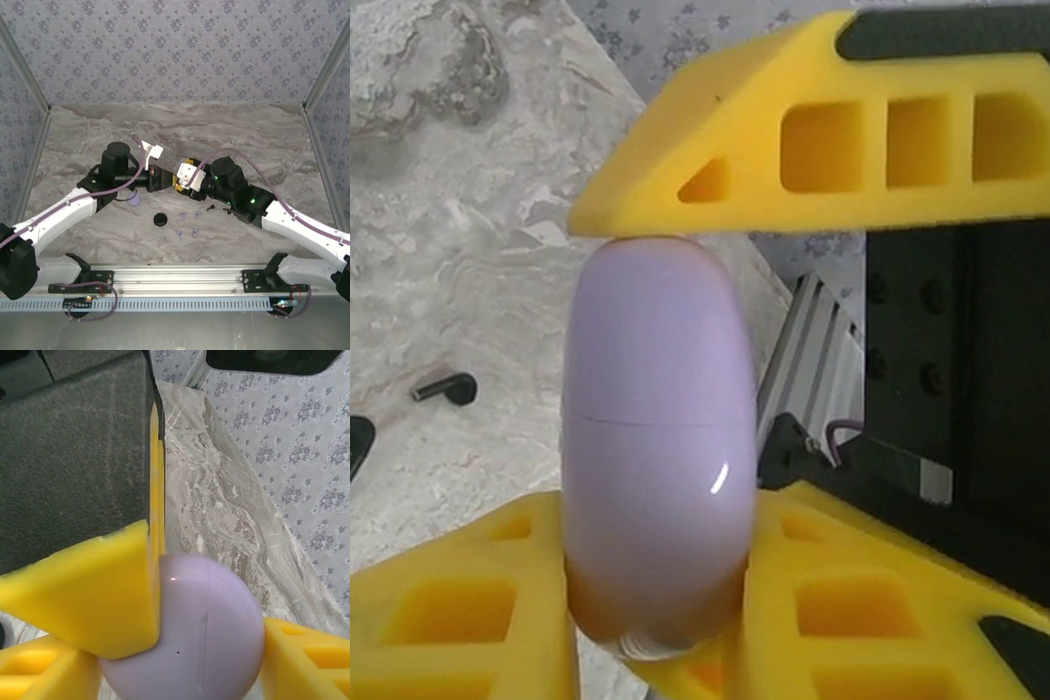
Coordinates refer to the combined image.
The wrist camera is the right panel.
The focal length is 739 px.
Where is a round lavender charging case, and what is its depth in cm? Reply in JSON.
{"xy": [660, 453], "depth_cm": 6.7}
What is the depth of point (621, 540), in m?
0.068
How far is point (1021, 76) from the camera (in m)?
0.086
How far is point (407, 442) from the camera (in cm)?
33.6
